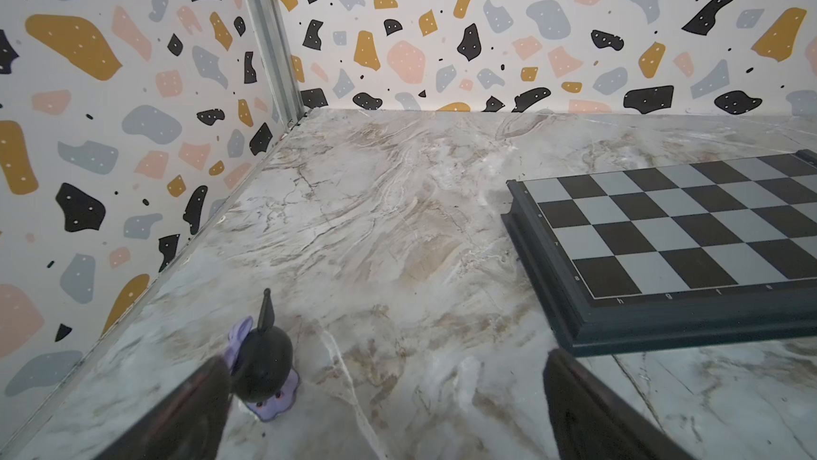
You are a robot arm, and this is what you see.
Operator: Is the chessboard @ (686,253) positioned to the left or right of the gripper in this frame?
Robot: right
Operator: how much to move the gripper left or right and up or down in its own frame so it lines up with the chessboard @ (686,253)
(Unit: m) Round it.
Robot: 0.19 right; 0.04 down
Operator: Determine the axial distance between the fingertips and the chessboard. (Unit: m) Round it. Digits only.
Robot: 0.10
